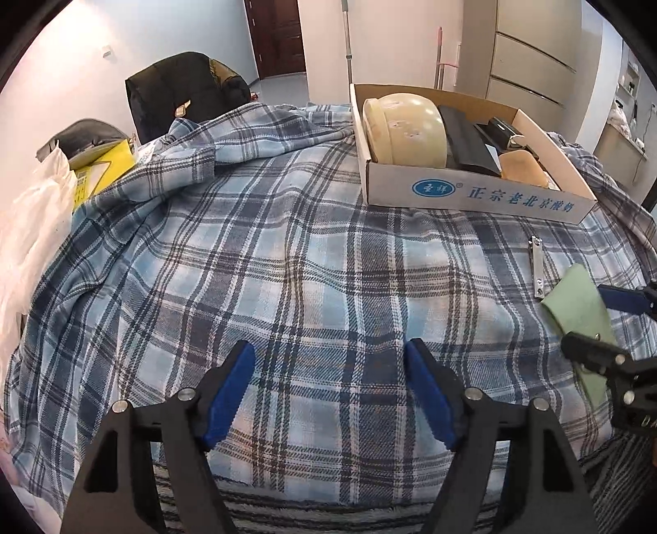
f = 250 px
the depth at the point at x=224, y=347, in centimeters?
12.7 cm
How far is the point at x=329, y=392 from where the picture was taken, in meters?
0.109 m
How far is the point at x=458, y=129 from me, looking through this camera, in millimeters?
181 mm
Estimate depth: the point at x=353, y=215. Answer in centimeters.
17.4 cm
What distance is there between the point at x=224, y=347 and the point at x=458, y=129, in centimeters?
25.5 cm
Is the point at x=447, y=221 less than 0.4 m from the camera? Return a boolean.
True
